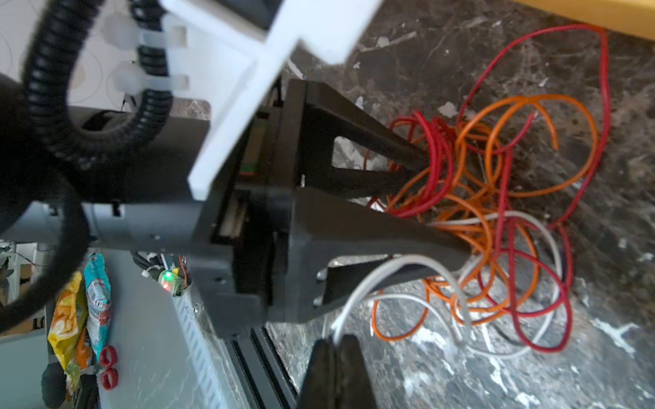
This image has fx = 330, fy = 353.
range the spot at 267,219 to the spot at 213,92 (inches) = 1.8
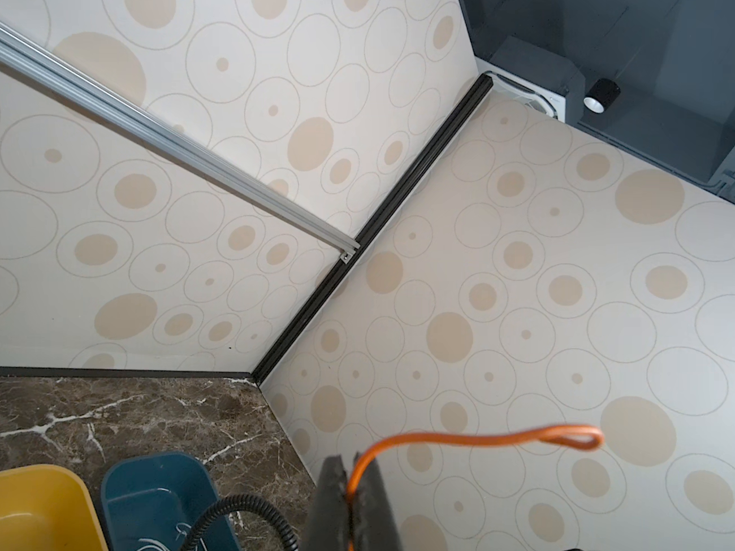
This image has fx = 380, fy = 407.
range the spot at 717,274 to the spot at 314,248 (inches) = 29.9
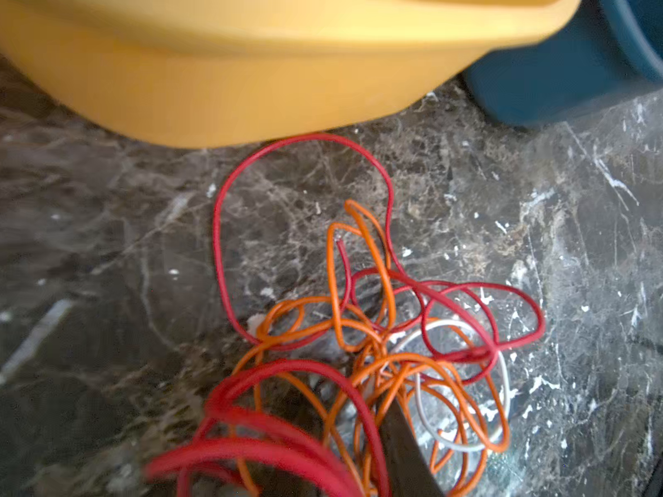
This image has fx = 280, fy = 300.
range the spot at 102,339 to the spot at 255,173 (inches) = 2.4
